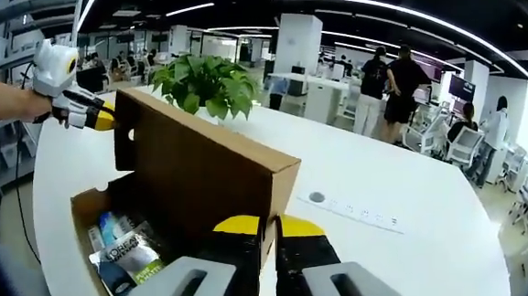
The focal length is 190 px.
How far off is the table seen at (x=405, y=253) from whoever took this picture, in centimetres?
The depth is 25 cm.
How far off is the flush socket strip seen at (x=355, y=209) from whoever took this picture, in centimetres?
The depth is 40 cm.
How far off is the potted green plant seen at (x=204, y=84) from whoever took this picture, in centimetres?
The depth is 56 cm.
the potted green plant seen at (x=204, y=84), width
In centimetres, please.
Around 16 cm, I'd say.
